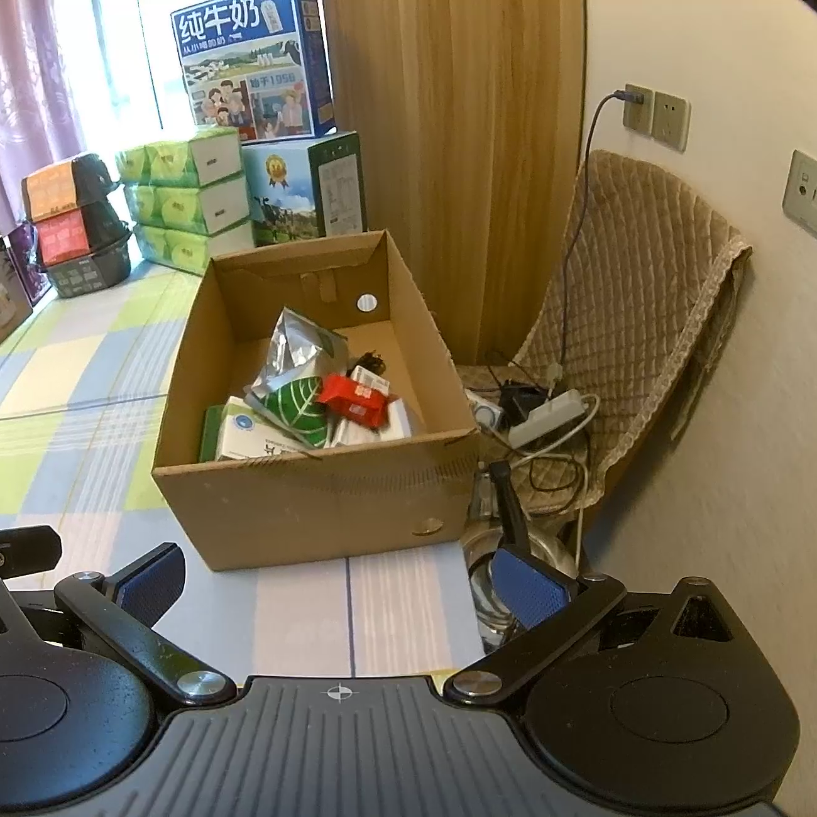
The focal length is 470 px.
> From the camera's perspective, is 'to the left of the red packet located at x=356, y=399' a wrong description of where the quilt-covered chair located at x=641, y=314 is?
yes
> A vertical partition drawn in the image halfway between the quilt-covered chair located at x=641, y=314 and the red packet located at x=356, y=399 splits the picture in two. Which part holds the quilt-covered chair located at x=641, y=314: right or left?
right
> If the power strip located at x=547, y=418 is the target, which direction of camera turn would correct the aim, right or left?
right
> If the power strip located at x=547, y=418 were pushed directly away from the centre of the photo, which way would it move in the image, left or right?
right
